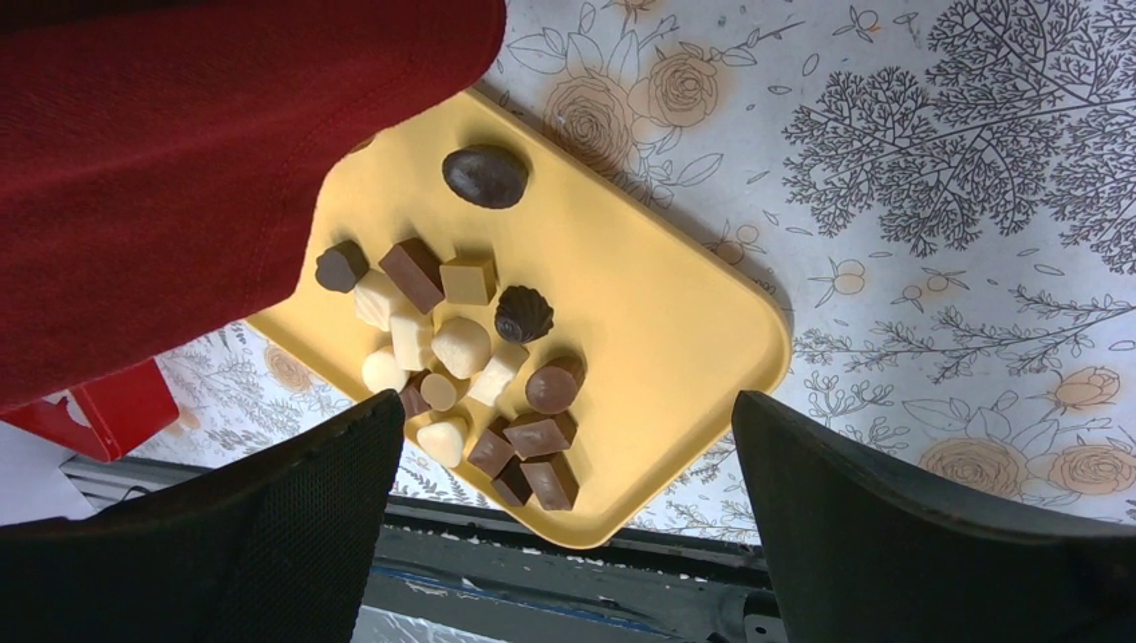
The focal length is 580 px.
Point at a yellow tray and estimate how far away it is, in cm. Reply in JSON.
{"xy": [675, 331], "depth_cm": 26.6}
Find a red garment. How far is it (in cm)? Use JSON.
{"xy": [182, 113], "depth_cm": 10.3}
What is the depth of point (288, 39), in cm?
11.1
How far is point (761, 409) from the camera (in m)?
0.128
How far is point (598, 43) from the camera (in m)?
0.217
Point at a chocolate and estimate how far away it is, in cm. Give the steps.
Location: (523, 322)
Opposite edges: (519, 343), (530, 288)
Apparent size = √((530 - 519)² + (343 - 288)²) = 56 px
Physical size ≈ 2.7 cm
Depth = focal length × physical size / apparent size = 580 × 2.7 / 56 = 28.0 cm
